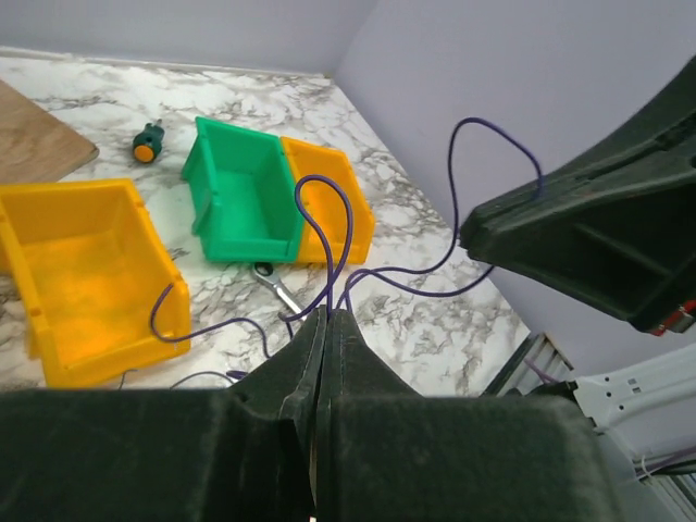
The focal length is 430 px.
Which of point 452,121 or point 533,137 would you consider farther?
point 452,121

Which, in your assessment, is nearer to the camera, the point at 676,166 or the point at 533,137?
the point at 676,166

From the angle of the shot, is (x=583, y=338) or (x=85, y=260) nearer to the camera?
(x=85, y=260)

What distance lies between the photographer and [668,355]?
484 millimetres

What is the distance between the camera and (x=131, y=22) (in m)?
0.608

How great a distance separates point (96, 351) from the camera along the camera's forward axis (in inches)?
15.48

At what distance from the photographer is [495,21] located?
2.496ft

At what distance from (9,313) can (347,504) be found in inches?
18.14

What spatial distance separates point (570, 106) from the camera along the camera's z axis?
726 millimetres

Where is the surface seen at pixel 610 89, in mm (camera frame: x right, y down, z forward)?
(422, -287, 685)

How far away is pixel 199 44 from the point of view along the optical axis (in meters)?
0.707

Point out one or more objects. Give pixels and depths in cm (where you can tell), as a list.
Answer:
- purple strand (326, 235)
- stubby screwdriver (147, 141): 53.1 cm

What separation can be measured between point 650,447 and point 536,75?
2.346 ft

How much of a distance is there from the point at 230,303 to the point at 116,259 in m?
0.130

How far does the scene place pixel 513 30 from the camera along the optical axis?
74.8cm

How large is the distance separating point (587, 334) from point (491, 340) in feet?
0.694

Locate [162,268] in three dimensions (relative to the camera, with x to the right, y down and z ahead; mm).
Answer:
(-178, 2, 401)

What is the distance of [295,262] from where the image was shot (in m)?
0.601
